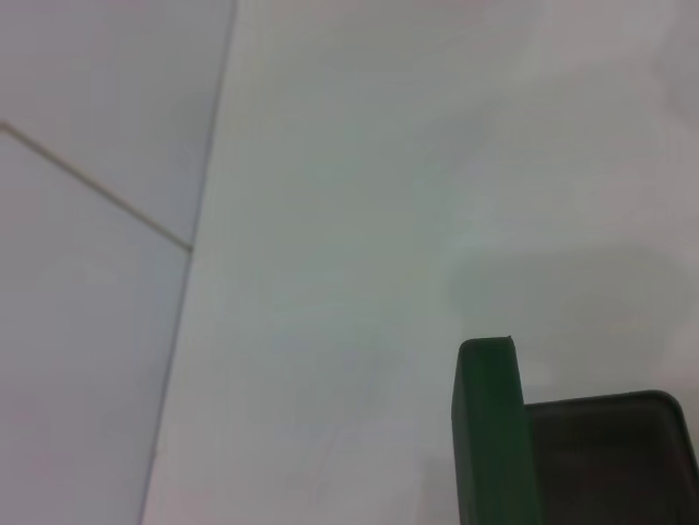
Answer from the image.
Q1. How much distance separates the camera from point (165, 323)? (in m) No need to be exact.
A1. 0.43m

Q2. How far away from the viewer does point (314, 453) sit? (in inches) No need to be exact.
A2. 14in

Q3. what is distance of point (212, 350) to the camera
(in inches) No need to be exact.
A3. 16in

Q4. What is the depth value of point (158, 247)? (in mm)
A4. 435mm

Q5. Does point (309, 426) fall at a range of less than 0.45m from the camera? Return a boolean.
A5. true

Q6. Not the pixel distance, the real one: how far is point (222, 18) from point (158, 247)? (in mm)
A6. 212mm

